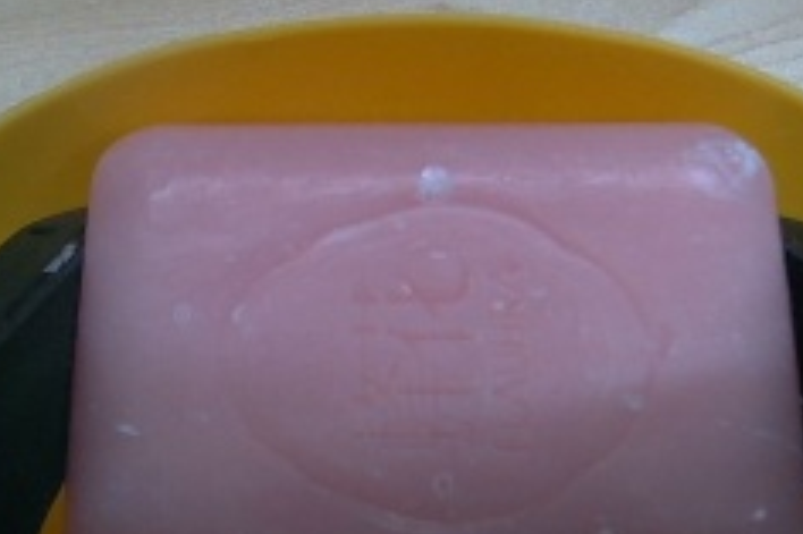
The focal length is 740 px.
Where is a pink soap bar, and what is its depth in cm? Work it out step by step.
Pixel: (433, 392)
Endpoints: (76, 369), (794, 369)
Size in pixels = 794 - 76 = 718 px
Real size: about 7.3 cm
Depth = focal length * real size / size in pixels = 740 * 7.3 / 718 = 7.5 cm
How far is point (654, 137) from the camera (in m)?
0.078
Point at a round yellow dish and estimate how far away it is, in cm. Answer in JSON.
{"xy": [375, 69], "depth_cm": 8.3}
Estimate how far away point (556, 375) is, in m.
0.071
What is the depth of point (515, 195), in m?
0.075
